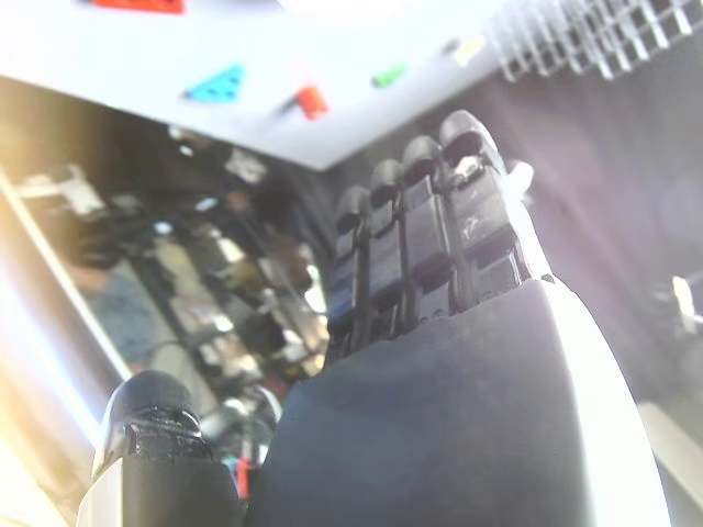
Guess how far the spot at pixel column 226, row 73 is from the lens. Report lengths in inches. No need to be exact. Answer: 13 in
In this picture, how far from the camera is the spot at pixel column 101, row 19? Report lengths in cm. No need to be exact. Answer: 20 cm
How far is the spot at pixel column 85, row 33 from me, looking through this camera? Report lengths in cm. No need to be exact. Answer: 21 cm
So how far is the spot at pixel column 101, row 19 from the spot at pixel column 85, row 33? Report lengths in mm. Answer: 14 mm
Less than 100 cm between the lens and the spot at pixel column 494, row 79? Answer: yes
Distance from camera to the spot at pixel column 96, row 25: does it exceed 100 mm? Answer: yes
